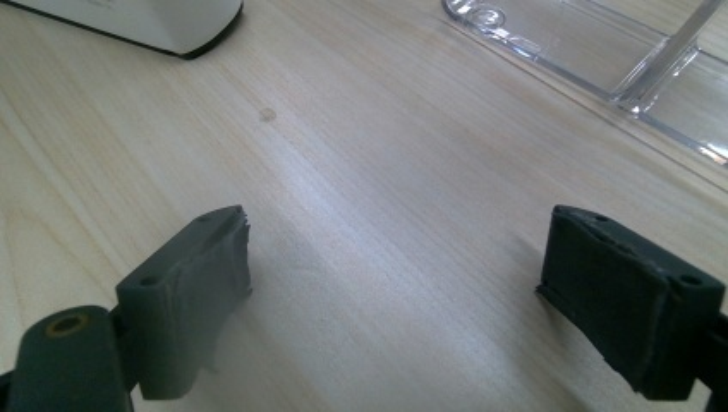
> Roughly how far is the spot at (359, 40) from the spot at (265, 261) in the actual scene?
9.7 centimetres
> the spot at (672, 69) or the spot at (265, 261) nearer to camera
the spot at (265, 261)
> Estimate the camera's range to the spot at (431, 256).
10.4 centimetres
> Please report the distance between the lens and the spot at (234, 366).
9.1 centimetres
> Of the two, the spot at (448, 357) and the spot at (359, 40), which is closest to the camera?
the spot at (448, 357)
